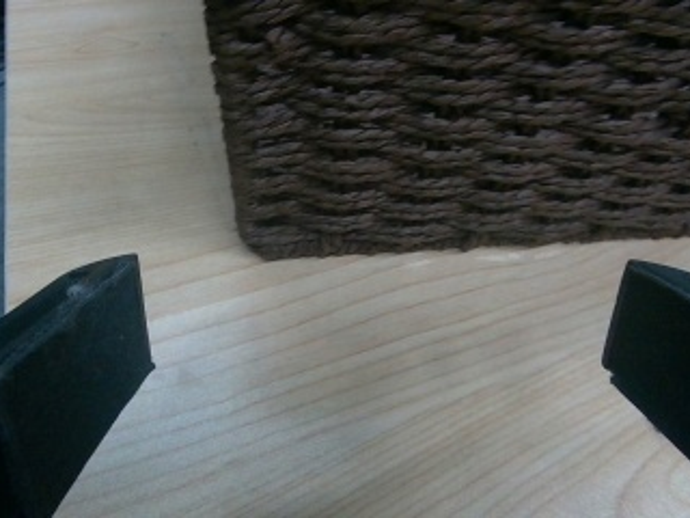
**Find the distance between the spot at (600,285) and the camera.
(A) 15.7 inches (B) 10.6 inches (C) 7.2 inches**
C

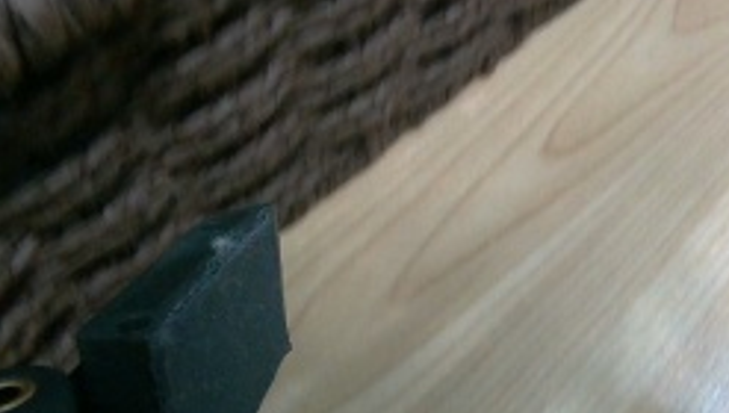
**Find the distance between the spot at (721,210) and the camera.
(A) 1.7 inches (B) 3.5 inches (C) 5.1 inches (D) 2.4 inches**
C

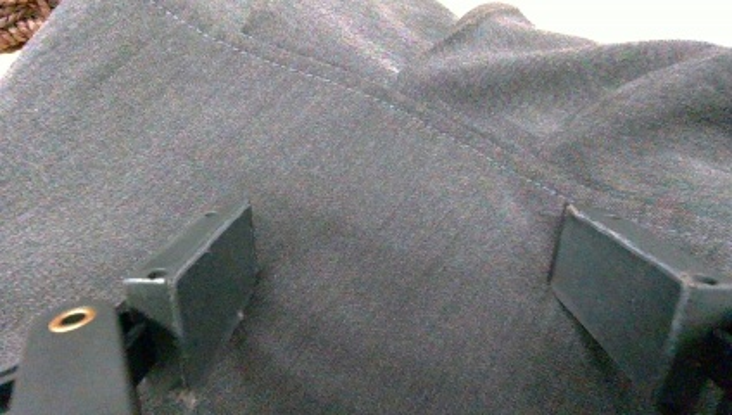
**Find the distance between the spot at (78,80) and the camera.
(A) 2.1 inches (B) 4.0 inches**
B

